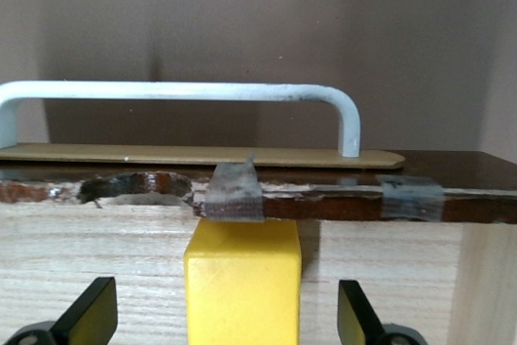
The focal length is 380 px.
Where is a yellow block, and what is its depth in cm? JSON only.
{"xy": [240, 266], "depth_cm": 15.5}
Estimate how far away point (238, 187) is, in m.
0.133
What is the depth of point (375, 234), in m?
0.203
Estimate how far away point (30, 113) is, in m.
0.316
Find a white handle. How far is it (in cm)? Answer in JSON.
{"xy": [1, 103], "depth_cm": 16.5}
